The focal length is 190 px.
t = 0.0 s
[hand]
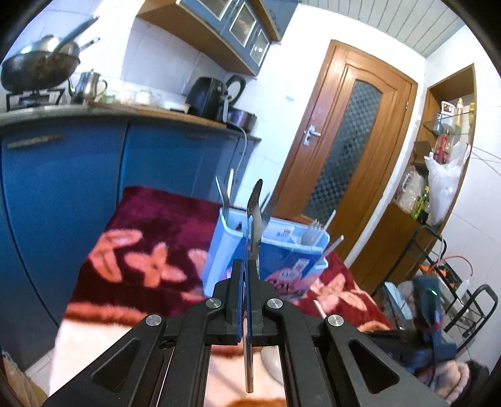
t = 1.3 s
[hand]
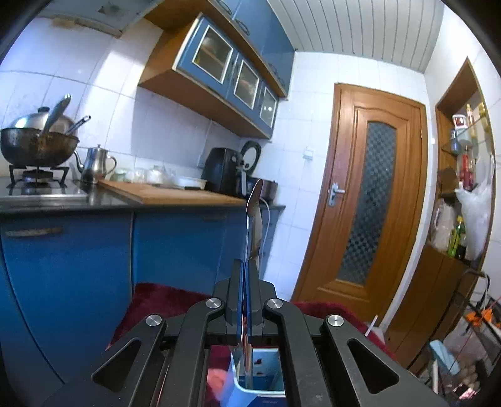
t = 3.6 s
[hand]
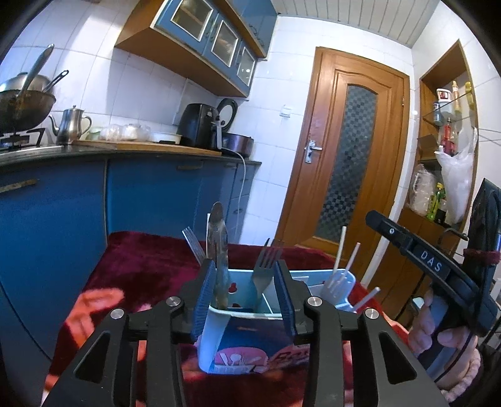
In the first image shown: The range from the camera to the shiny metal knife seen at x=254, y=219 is 5.2 inches.
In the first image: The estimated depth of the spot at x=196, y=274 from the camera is 11.7 inches.
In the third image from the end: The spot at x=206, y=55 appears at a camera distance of 41.9 inches.
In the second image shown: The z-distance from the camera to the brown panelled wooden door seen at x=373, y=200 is 47.9 inches.
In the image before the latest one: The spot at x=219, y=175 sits 43.7 inches from the camera.
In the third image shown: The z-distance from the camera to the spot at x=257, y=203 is 63.0 inches.
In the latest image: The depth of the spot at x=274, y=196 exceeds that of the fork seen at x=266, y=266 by 53.0 inches.
